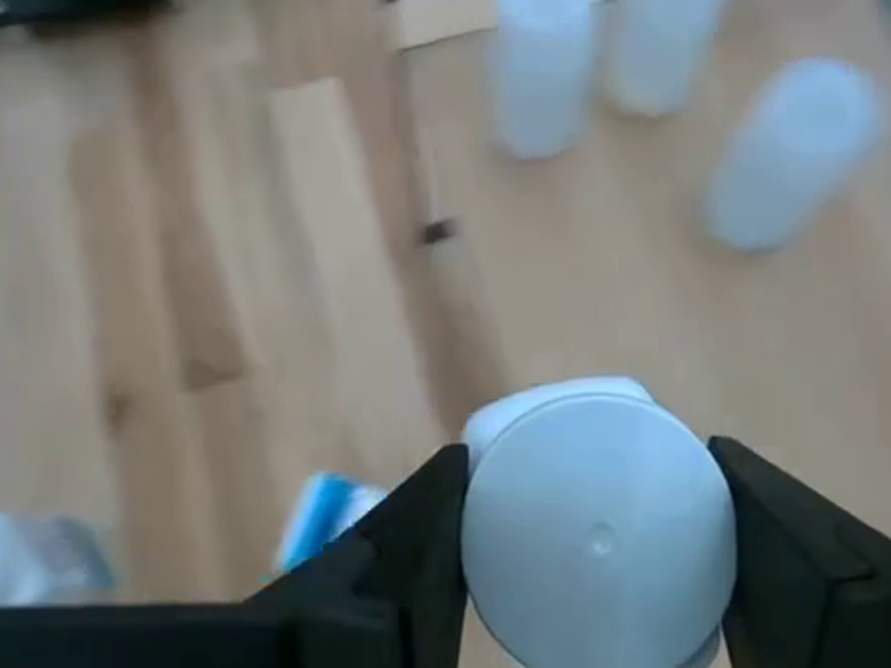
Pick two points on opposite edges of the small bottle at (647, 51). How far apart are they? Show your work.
True size ≈ 5.6 cm
Edges: (613, 45), (702, 61)
Size in the image = sqrt((702 - 613)^2 + (61 - 45)^2) = 90 px
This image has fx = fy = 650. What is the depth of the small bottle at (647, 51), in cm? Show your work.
Depth = focal length * true size / size in the image = 650 * 5.6 / 90 = 40.4 cm
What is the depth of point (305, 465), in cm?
35.1
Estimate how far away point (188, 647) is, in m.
0.036
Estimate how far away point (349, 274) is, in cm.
38.5
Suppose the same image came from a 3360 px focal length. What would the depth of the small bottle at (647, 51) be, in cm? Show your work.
Depth = focal length * true size / size in the image = 3360 * 5.6 / 90 = 209.1 cm
